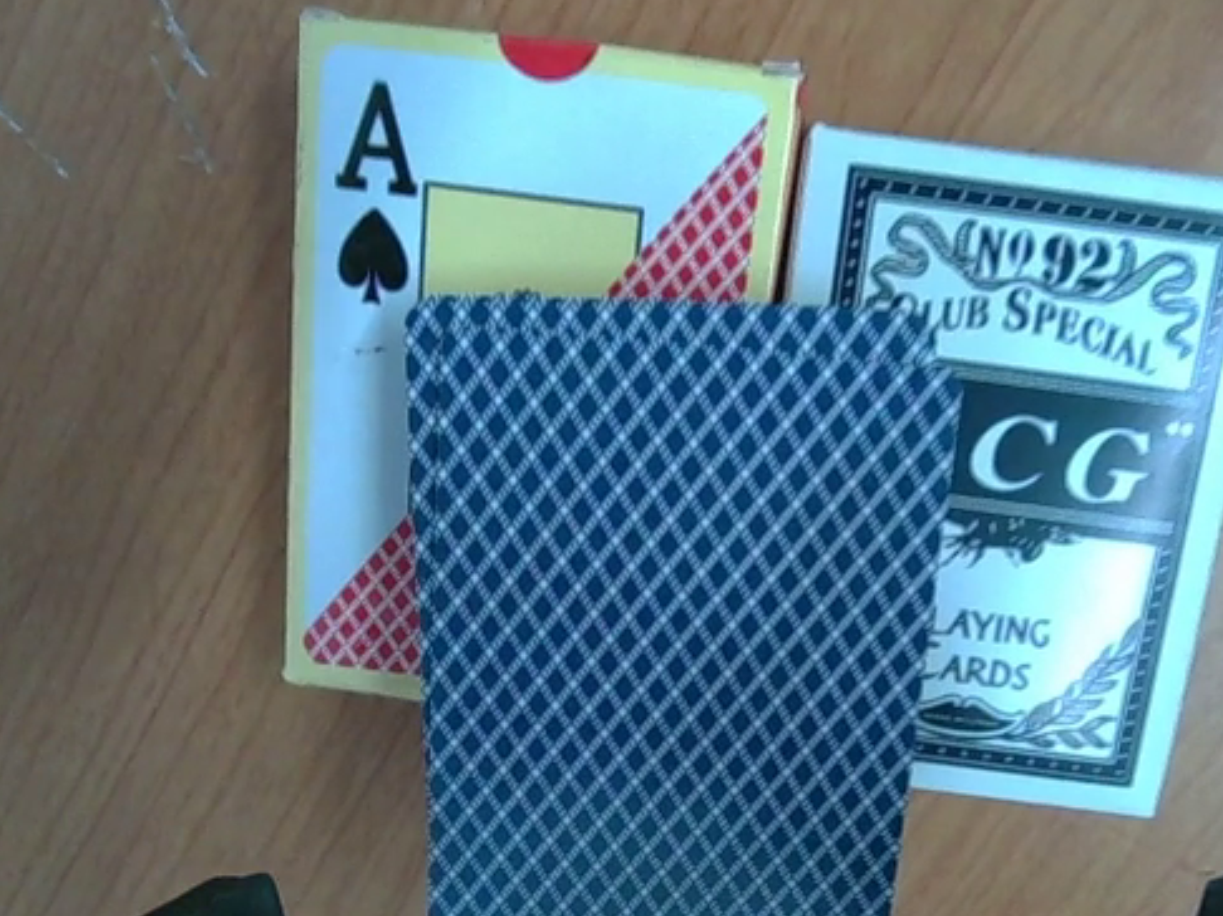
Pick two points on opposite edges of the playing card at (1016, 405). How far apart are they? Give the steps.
Actual size ≈ 8.7 cm
Opposite edges: (964, 790), (1050, 160)
Apparent size = sqrt((1050 - 964)^2 + (790 - 160)^2) = 636 px
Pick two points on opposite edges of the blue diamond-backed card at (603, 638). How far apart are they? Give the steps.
Actual size ≈ 6.3 cm
Opposite edges: (423, 626), (923, 660)
Apparent size = sqrt((923 - 423)^2 + (660 - 626)^2) = 501 px
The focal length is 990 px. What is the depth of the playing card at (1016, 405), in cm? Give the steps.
Depth = focal length * actual size / apparent size = 990 * 8.7 / 636 = 13.5 cm
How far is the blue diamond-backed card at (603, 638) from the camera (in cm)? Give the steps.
Depth = focal length * actual size / apparent size = 990 * 6.3 / 501 = 12.4 cm
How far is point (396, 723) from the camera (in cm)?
16.6
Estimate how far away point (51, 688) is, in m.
0.17
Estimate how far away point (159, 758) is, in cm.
16.8
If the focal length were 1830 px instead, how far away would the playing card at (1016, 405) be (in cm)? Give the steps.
Depth = focal length * actual size / apparent size = 1830 * 8.7 / 636 = 25.0 cm
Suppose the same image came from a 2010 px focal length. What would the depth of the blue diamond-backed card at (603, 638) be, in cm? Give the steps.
Depth = focal length * actual size / apparent size = 2010 * 6.3 / 501 = 25.3 cm
